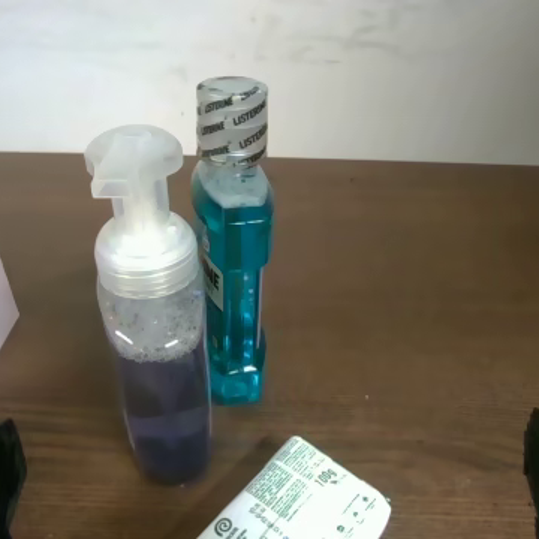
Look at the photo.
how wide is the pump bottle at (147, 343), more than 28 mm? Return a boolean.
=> True
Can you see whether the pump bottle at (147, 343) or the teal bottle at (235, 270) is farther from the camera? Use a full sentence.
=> When the pump bottle at (147, 343) and the teal bottle at (235, 270) are compared by camera distance, the farther is the teal bottle.
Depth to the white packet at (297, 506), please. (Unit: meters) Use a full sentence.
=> From the viewpoint of this photo, the white packet at (297, 506) is 0.205 m away.
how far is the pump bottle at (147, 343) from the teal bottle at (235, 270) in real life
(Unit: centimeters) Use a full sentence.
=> The actual distance between the teal bottle at (235, 270) and the pump bottle at (147, 343) is close to 5.8 cm.
